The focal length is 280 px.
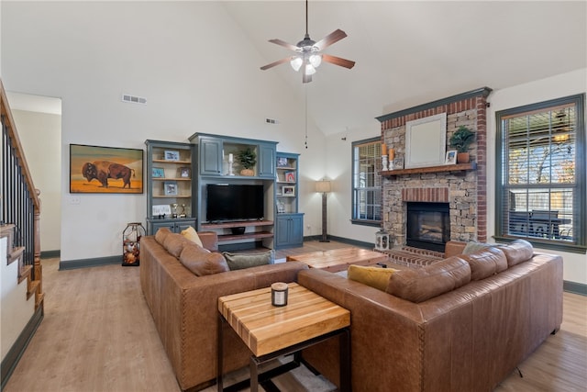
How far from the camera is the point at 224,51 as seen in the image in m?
6.01

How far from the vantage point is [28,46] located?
14.2 feet

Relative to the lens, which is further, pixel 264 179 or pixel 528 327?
pixel 264 179

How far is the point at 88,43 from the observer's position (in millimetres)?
4727

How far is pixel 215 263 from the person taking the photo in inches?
77.8

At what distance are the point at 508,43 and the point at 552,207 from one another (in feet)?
7.58

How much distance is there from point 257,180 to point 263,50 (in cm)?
296

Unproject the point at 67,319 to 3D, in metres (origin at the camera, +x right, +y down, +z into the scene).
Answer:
(-2.34, 1.27, 2.86)

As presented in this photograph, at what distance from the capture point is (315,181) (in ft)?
24.7

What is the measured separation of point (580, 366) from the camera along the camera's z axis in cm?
210

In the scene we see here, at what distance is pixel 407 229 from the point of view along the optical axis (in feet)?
18.0

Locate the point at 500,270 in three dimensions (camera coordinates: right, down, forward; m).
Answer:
(1.55, 0.56, 2.07)

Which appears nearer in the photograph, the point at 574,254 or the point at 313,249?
the point at 574,254

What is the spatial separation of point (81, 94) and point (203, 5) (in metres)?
2.90

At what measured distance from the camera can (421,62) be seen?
4.54 meters

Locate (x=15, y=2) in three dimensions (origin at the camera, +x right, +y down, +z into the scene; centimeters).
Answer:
(-425, -295, 421)

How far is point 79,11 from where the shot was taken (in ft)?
15.1

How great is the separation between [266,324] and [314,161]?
6329 millimetres

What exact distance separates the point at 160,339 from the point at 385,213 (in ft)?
15.3

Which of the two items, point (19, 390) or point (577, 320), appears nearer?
point (19, 390)

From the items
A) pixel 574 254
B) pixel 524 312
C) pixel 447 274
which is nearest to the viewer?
pixel 447 274

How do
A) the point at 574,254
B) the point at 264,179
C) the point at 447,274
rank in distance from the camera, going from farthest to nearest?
the point at 264,179 → the point at 574,254 → the point at 447,274

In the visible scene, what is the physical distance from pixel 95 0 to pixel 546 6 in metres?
6.53
